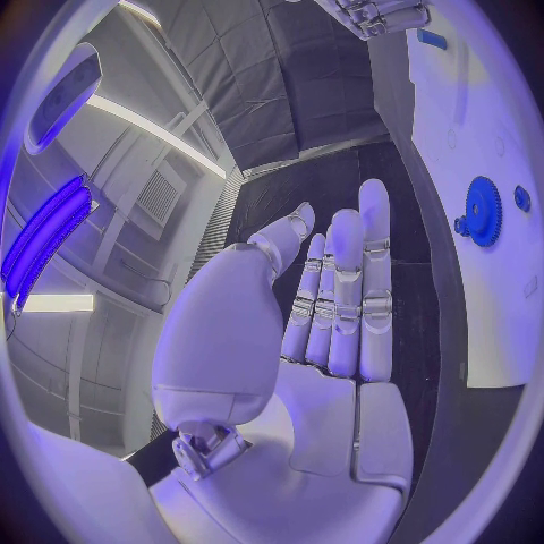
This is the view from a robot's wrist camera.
Which of the spot at (200,136) and the spot at (268,195) is the camera farther from?
spot at (200,136)
Estimate the camera's range to the spot at (411,266). Give it in inches. Digits only.
21.7
What depth would a depth sensor at the camera report for the spot at (163,143), in inches? Digits only.
45.7
At what distance from the camera does the spot at (326,207) appear, in inches? Digits only.
31.4
